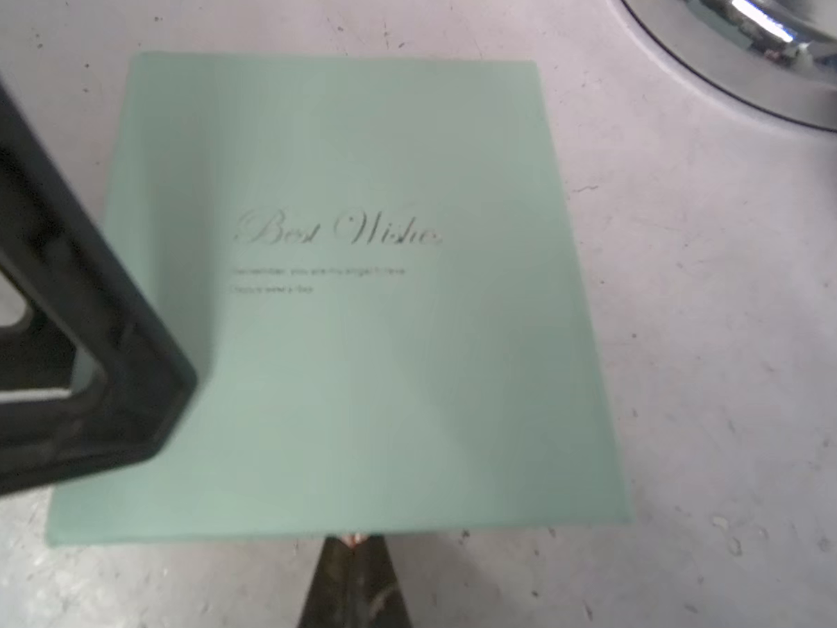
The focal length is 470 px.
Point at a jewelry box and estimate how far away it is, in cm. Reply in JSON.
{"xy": [336, 339], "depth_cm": 8.7}
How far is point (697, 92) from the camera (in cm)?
16.6
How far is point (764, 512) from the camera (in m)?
0.114
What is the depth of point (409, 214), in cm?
10.1
